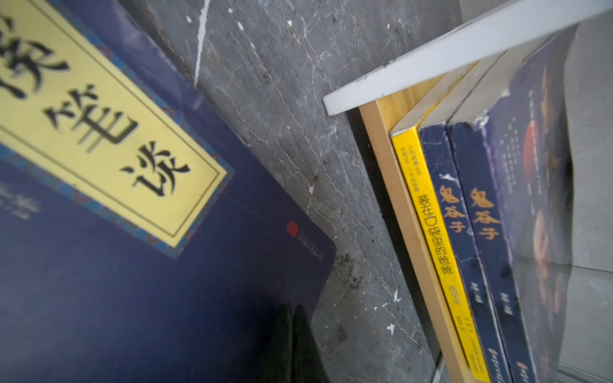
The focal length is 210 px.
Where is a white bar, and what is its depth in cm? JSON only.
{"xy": [464, 56], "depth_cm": 8.4}
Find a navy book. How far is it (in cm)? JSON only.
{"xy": [132, 281], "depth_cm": 6.8}
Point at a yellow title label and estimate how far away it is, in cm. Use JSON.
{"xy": [109, 133], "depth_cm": 6.6}
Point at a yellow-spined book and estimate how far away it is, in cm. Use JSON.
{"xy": [431, 232], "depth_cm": 13.1}
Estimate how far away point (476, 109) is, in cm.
9.3
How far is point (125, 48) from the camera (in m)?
0.070
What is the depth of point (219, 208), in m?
0.088
